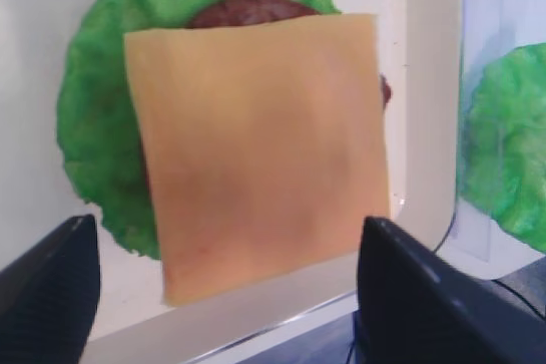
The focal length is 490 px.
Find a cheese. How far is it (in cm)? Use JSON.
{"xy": [259, 116], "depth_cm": 15.8}
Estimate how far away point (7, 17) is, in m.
0.165
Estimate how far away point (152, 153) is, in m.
0.148
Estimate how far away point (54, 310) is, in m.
0.093
